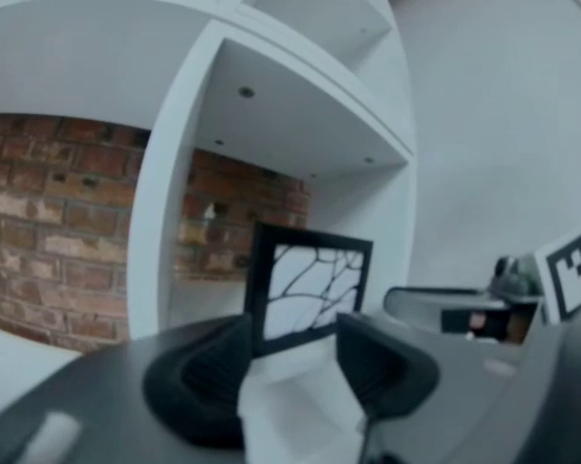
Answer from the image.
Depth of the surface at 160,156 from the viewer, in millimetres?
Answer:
75 millimetres
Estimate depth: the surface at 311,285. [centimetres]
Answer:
16.4 centimetres
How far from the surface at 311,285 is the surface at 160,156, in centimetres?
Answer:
15.1 centimetres
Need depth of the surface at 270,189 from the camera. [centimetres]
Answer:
44.6 centimetres
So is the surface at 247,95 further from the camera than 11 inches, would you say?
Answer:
No
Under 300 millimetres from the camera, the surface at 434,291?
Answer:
Yes
